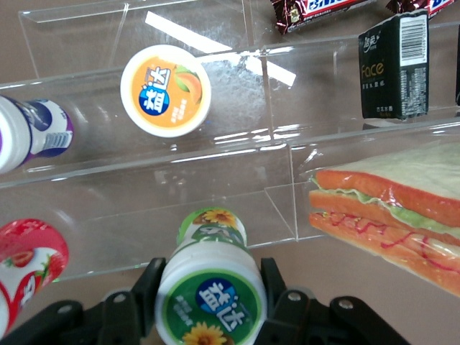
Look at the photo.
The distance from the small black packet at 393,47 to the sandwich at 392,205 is 13 centimetres.
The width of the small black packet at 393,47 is 5 centimetres.
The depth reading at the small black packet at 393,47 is 20 centimetres.
